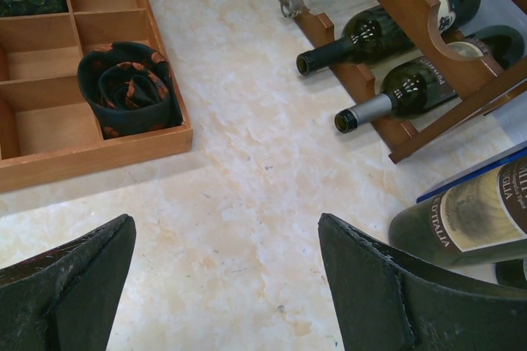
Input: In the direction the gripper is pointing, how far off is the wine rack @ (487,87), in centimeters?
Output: 16.9 centimeters forward.
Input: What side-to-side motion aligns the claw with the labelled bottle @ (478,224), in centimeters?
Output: Something like 20.2 centimeters to the right.
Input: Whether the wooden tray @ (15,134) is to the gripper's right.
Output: no
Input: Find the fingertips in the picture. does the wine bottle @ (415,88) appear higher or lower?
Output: In the picture, the wine bottle @ (415,88) appears higher than the fingertips.
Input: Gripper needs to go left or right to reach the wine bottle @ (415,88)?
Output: Pretty sure it's right.
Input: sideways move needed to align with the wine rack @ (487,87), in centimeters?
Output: 23.7 centimeters to the right to line up with the wine rack @ (487,87).
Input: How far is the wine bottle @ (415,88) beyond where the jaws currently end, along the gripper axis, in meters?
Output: Something like 0.255 meters.
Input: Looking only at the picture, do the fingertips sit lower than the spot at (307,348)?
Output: No.
